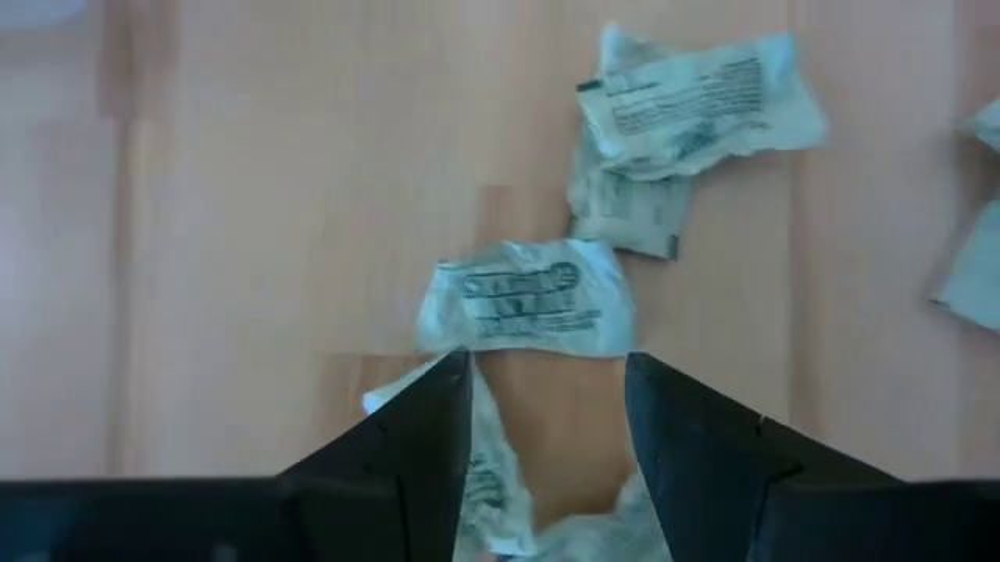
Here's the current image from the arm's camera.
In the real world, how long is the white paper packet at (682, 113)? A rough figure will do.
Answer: 5 centimetres.
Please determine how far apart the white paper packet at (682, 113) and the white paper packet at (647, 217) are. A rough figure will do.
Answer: 3 centimetres.
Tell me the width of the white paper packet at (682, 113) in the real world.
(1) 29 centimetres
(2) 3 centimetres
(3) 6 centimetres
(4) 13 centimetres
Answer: (2) 3 centimetres
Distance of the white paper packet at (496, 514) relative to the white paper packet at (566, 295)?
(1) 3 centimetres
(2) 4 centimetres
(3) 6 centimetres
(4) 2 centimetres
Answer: (3) 6 centimetres
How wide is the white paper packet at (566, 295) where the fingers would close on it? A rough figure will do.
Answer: 3 centimetres.
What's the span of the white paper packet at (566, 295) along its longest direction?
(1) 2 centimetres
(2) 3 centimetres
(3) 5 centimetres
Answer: (3) 5 centimetres
